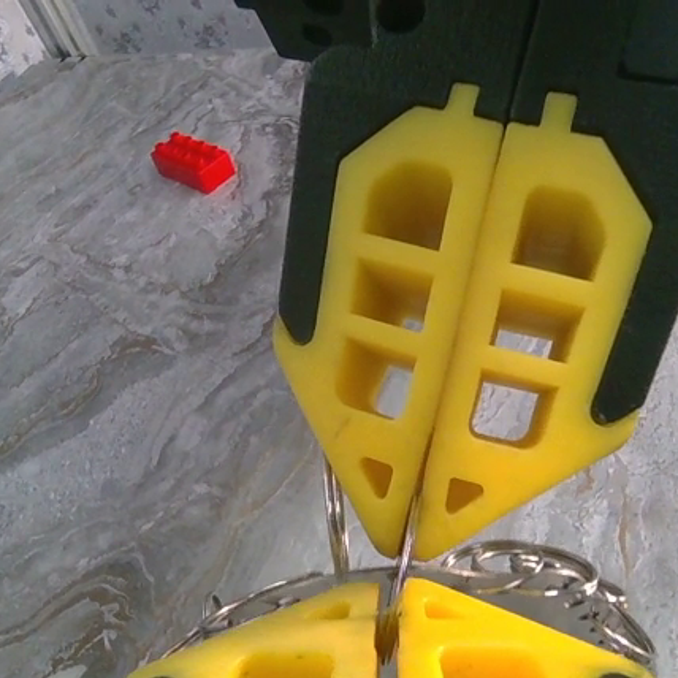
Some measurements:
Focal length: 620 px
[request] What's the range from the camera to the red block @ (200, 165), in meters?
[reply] About 0.467 m
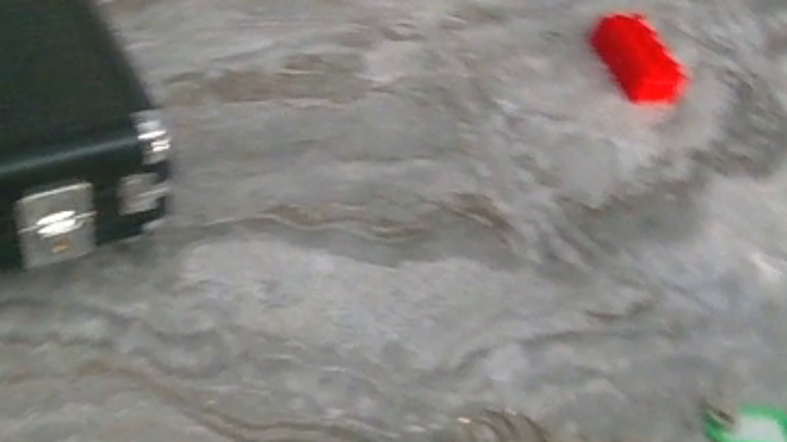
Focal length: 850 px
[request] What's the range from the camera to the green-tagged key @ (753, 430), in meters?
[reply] About 0.367 m
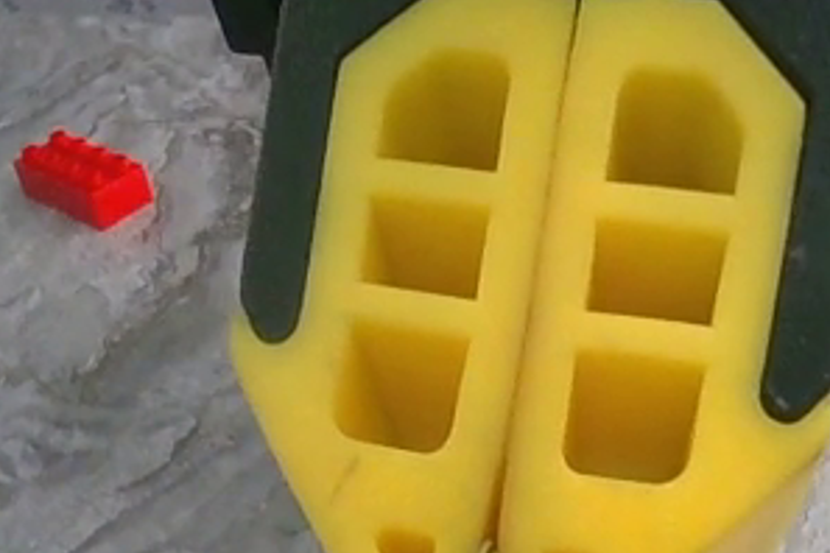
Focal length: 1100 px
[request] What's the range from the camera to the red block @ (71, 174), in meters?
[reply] About 0.506 m
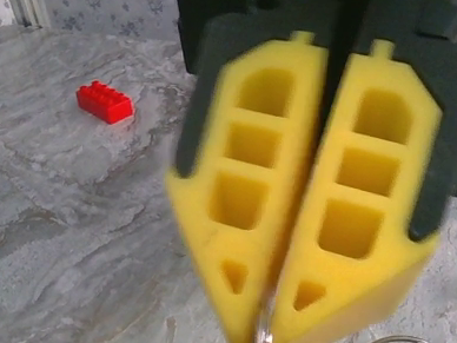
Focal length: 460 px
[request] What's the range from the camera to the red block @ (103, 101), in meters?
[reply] About 0.501 m
